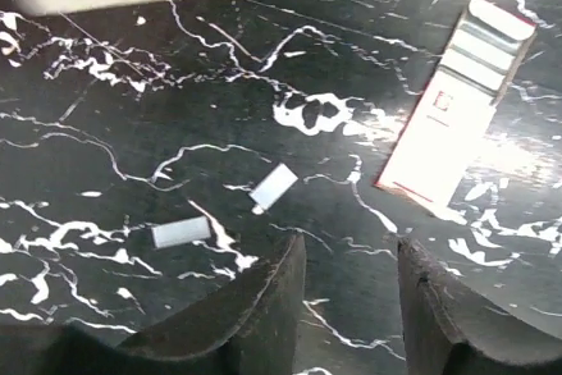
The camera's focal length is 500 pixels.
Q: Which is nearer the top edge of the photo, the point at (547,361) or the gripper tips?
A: The gripper tips are nearer the top of the photo than the point at (547,361).
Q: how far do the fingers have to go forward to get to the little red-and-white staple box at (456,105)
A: 13.0 cm or so.
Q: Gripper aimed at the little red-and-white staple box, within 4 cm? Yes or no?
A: No
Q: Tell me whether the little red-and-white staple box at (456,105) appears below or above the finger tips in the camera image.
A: In the camera image, the little red-and-white staple box at (456,105) is above the finger tips.
